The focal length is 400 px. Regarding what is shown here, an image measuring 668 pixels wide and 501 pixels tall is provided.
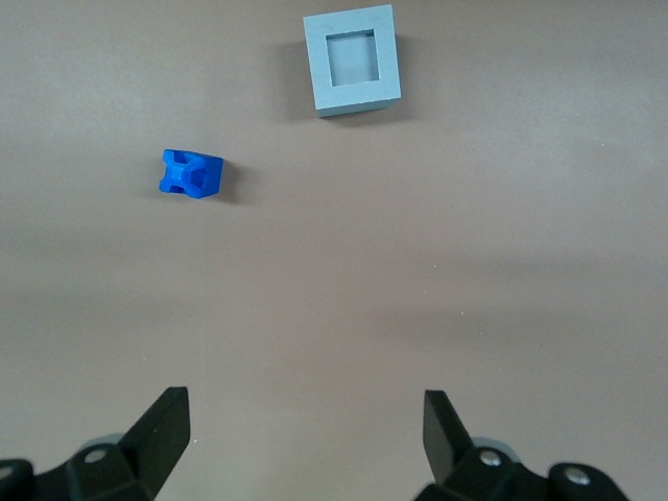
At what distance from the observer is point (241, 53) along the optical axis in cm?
47.7

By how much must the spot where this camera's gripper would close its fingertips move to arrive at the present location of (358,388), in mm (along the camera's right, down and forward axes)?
(38, 141, 413)

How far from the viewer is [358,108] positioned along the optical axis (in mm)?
452

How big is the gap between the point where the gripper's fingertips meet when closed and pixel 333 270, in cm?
38.0

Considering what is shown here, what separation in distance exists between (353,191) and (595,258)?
33.7cm

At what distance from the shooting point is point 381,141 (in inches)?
19.78

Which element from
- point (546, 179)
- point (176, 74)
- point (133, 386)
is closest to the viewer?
point (176, 74)

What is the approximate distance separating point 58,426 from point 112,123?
0.43 meters

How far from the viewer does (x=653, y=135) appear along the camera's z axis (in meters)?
0.50

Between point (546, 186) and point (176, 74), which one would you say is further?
point (546, 186)

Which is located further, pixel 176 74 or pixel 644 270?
pixel 644 270

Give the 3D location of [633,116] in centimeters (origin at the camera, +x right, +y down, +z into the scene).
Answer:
(37.0, -17.0, 50.0)

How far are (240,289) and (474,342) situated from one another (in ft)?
1.08

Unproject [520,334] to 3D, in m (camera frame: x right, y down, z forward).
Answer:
(0.252, 0.116, 0.556)

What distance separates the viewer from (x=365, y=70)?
423mm

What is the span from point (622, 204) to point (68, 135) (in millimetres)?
709

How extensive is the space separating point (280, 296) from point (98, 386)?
289 mm

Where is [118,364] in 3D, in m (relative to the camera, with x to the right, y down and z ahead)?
(-0.305, 0.157, 0.552)

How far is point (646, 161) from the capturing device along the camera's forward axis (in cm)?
51.0

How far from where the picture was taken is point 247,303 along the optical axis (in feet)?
1.77

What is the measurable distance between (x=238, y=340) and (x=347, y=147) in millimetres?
296

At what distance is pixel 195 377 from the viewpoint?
0.56 meters

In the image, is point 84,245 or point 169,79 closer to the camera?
point 169,79

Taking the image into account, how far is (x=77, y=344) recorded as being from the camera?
1.788 ft

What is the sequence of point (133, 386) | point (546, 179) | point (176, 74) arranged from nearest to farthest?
point (176, 74) < point (546, 179) < point (133, 386)

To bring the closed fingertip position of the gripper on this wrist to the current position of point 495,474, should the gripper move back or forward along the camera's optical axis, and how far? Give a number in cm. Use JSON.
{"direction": "back", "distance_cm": 6.6}

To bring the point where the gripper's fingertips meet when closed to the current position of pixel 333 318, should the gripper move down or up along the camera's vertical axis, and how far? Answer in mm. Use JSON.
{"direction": "down", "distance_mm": 39}
